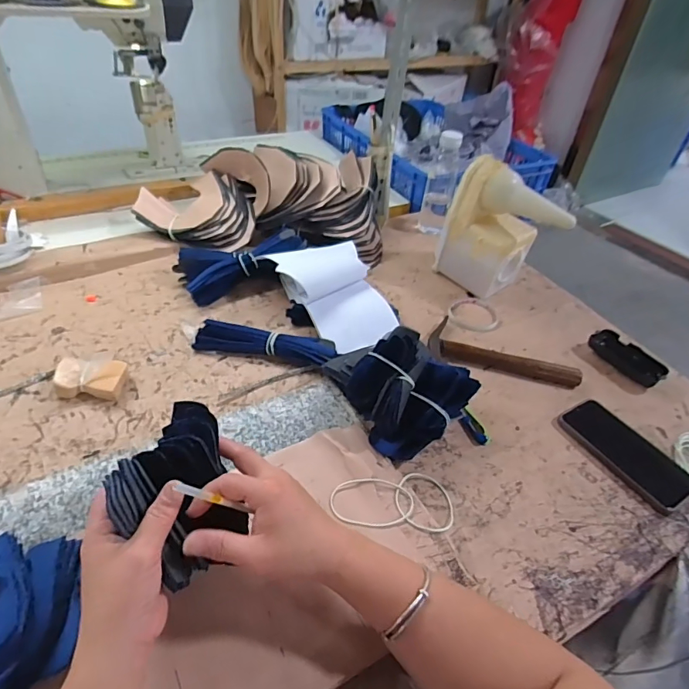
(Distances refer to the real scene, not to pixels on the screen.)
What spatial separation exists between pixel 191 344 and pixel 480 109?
1161 mm

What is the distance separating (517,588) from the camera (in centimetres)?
43.8

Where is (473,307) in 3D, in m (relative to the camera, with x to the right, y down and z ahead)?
(0.219, -0.062, 0.761)

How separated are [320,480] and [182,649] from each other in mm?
192

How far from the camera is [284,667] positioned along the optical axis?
1.156 feet

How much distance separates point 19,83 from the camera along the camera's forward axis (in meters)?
1.890

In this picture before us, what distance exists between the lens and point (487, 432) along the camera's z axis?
571 mm

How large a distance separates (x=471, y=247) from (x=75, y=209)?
29.20 inches

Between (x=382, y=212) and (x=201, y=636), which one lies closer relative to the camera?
(x=201, y=636)

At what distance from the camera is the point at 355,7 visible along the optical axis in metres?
1.958

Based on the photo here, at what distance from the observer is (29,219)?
816 mm

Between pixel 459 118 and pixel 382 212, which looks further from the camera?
pixel 459 118

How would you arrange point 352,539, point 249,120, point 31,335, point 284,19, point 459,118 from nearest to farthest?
point 352,539 < point 31,335 < point 459,118 < point 284,19 < point 249,120

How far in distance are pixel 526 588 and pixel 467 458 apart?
0.148m

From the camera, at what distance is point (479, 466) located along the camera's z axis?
1.762ft

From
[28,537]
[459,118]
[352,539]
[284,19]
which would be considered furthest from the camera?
[284,19]

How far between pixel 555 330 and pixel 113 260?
0.759 metres

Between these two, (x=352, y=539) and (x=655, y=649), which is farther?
(x=655, y=649)

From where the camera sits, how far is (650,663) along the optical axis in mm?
534

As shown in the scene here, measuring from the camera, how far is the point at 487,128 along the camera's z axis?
1230mm

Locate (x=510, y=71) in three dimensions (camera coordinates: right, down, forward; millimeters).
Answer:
(903, -1488, 2437)

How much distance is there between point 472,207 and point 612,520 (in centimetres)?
48.6

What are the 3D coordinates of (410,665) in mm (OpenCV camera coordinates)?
(50, 244, 340)
